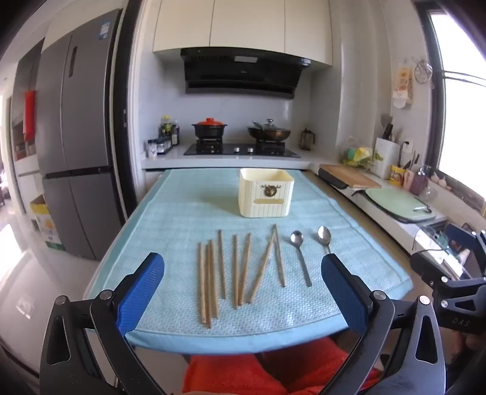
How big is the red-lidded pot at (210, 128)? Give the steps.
True size ≈ 20.2 cm
Edges: (194, 128), (224, 128)
Size in the image = 224 − 194 = 30 px
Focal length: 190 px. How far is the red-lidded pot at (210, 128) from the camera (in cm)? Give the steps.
Depth = focal length × true size / size in the image = 190 × 20.2 / 30 = 127.9 cm
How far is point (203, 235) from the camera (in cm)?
50.3
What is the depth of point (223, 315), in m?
0.284
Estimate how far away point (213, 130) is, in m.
1.190
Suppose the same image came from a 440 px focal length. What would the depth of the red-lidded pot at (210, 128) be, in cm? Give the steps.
Depth = focal length × true size / size in the image = 440 × 20.2 / 30 = 296.3 cm
